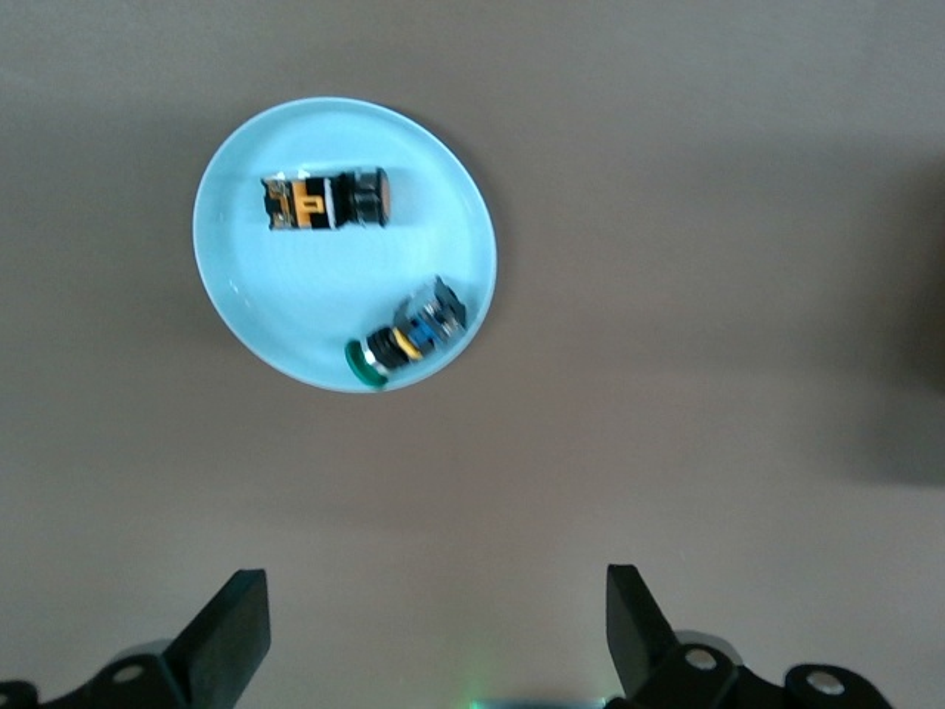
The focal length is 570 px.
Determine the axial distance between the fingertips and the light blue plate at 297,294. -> 223 millimetres.
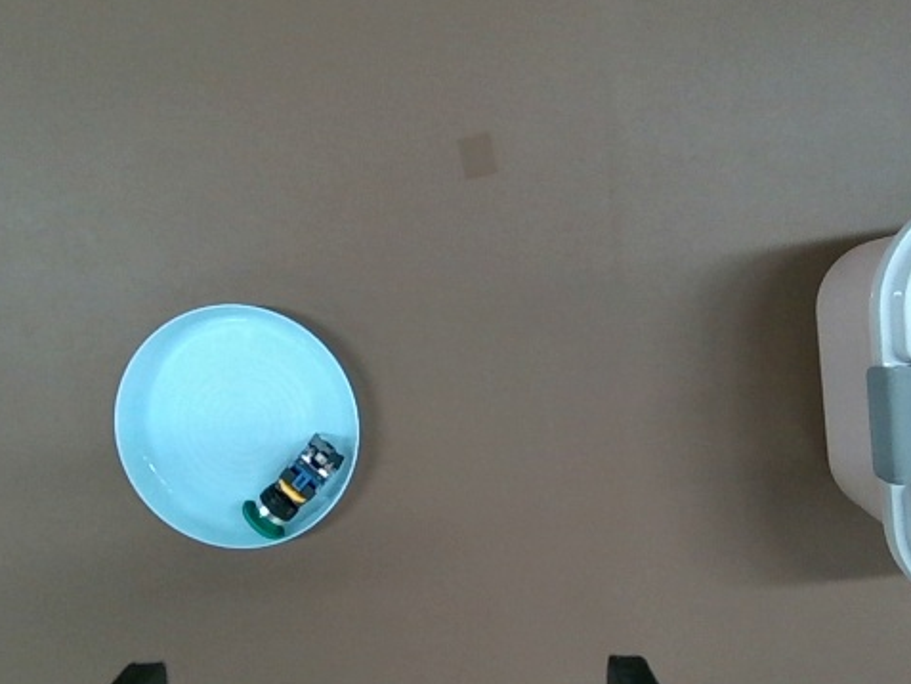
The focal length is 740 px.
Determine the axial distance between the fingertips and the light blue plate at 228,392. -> 402 millimetres.
